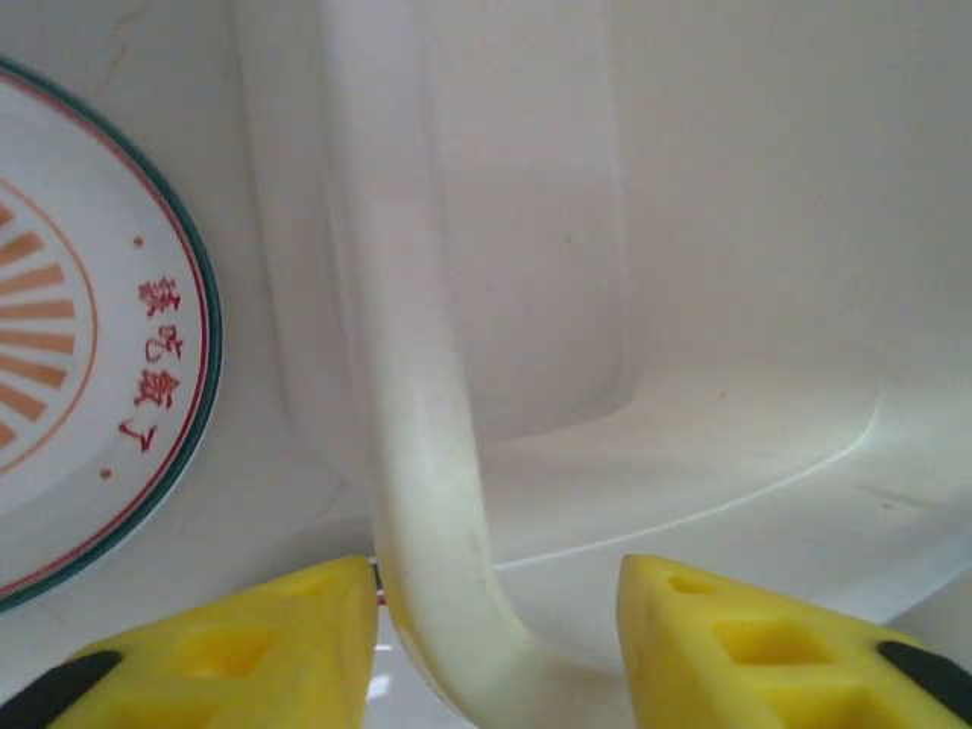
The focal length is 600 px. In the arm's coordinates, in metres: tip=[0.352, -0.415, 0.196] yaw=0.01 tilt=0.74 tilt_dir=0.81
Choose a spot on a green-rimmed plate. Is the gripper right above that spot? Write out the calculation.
Green-rimmed plate: pixel (110, 302)
Spot straight below the gripper: (267, 474)
Error right in the image ≈ -0.054 m
Error up in the image ≈ 0.065 m
Image right, in the arm's axes = (cos(yaw), sin(yaw)) = (cos(0.01), sin(0.01)) = (1.000, 0.010)
Image up, in the arm's axes = (-sin(yaw), cos(yaw)) = (-0.010, 1.000)
Move = error right * image right + error up * image up = -0.054 * (1.000, 0.010) + 0.065 * (-0.010, 1.000) = (-0.055, 0.064) m
Goal = tip + move = (0.352, -0.415) + (-0.055, 0.064) = (0.297, -0.351) m
Distance to move = sqrt((-0.055)^2 + 0.064^2) = 0.084 m
Lined up (within 0.02 m)? 0.084 >= 0.02, so no
